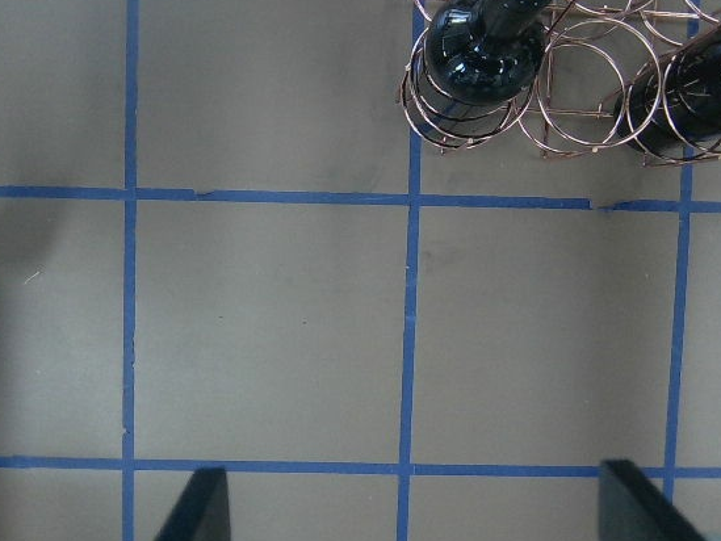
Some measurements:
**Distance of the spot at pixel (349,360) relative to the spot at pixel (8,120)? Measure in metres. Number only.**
0.360

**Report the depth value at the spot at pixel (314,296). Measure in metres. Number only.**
0.535

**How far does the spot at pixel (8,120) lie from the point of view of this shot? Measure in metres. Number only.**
0.518

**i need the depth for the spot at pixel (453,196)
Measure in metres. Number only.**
0.527

